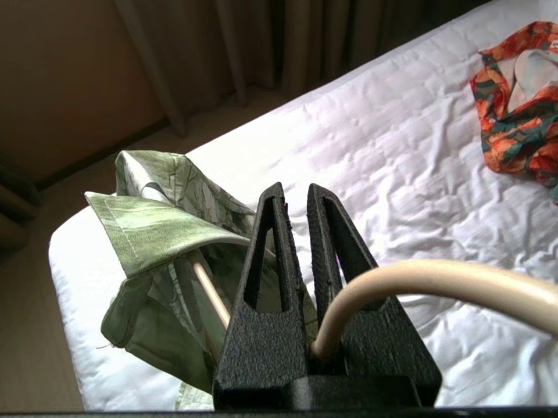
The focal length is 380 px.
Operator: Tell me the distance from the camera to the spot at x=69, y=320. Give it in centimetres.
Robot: 70.1 cm.
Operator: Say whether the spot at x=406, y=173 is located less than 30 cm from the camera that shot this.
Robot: No.
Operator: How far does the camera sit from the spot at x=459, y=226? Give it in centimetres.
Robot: 74.0 cm.
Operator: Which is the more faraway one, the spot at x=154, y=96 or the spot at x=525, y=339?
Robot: The spot at x=154, y=96.
